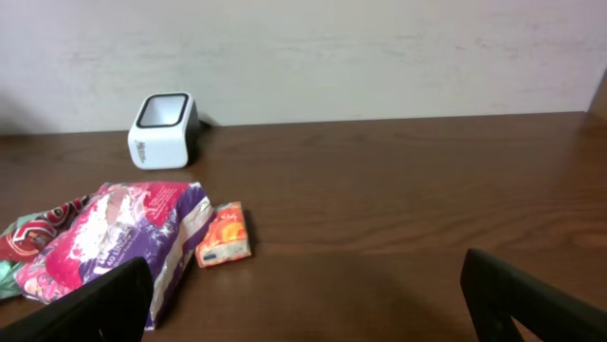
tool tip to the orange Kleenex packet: 21.7 cm
